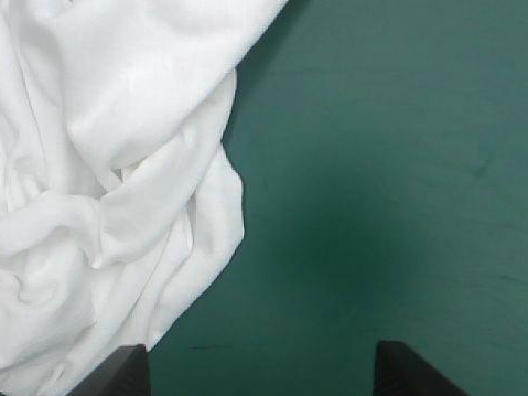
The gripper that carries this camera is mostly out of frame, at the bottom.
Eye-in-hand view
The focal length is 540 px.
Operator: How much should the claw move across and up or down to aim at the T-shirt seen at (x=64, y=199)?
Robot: The sideways and vertical offset from the gripper's axis to the T-shirt seen at (x=64, y=199) is 7.6 centimeters to the left and 1.1 centimeters up.
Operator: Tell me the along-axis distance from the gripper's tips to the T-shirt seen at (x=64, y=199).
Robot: The along-axis distance from the fingertips to the T-shirt seen at (x=64, y=199) works out to 10.7 centimeters.
